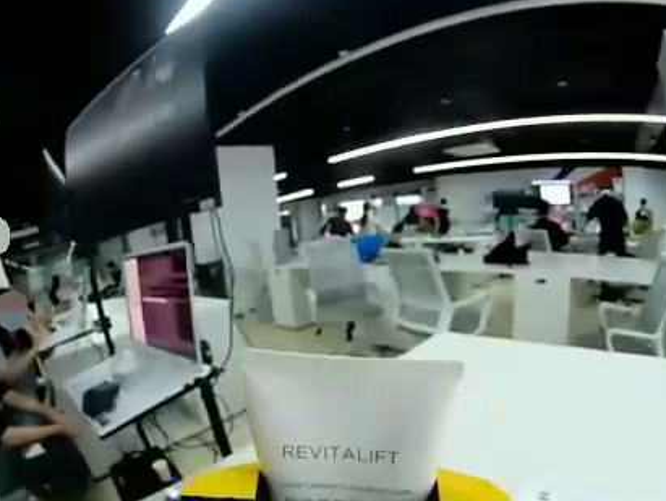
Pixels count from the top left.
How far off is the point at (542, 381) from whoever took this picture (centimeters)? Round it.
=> 62 centimeters
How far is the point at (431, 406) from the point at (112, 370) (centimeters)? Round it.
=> 76 centimeters
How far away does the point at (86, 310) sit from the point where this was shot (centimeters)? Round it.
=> 120 centimeters
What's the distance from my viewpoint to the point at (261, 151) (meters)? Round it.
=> 4.78 meters
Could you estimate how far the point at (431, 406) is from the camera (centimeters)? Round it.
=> 8 centimeters
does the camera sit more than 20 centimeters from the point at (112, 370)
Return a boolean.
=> True
